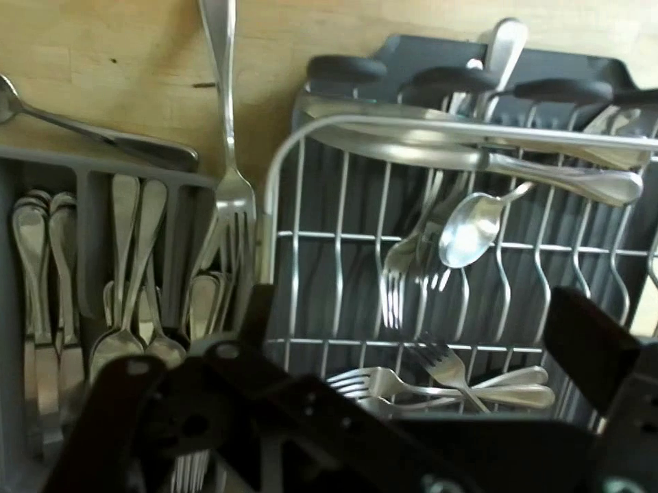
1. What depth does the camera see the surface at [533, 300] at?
402 mm.
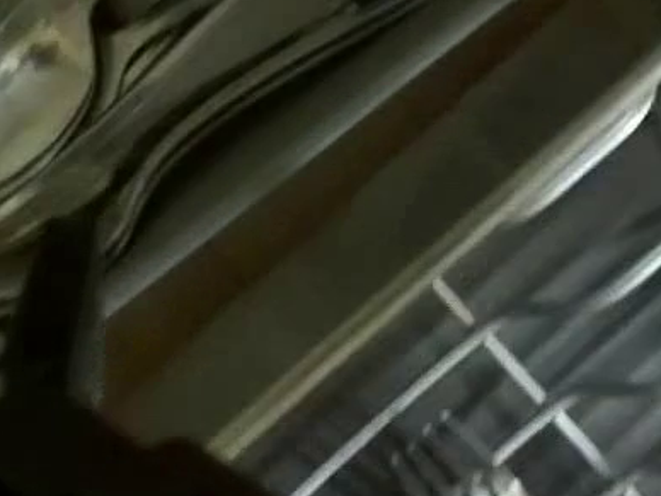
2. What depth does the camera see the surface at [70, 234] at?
146 mm.
